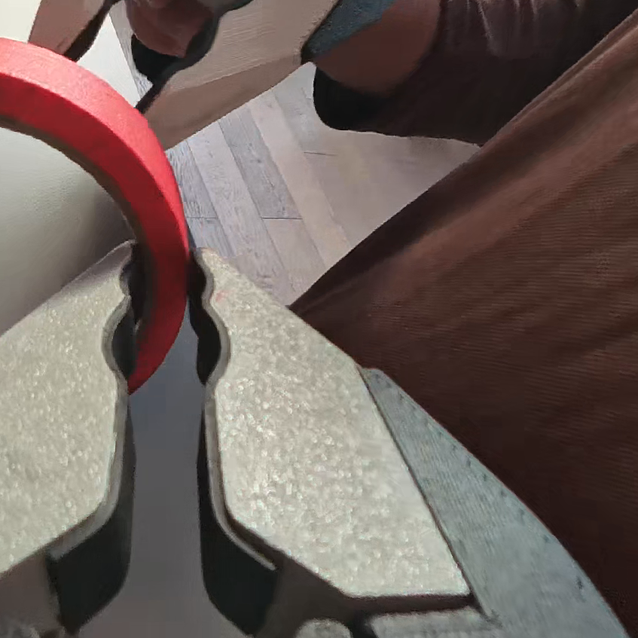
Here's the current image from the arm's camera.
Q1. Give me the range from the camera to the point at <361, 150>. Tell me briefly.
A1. Its depth is about 95.5 inches.

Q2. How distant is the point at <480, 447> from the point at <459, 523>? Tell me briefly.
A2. About 5.8 inches.

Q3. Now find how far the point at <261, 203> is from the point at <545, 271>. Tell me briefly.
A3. The distance is about 68.5 inches.

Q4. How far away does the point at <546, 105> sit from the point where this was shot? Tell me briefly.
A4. Its depth is about 11.3 inches.

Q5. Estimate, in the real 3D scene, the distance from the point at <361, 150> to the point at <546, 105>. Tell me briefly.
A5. Roughly 87.1 inches.

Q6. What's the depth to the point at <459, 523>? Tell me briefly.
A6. Maybe 3.1 inches.

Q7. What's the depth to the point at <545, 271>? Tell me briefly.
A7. Depth: 9.2 inches.

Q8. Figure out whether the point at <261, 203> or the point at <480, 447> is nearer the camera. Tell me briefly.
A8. Looks like the point at <480, 447>.

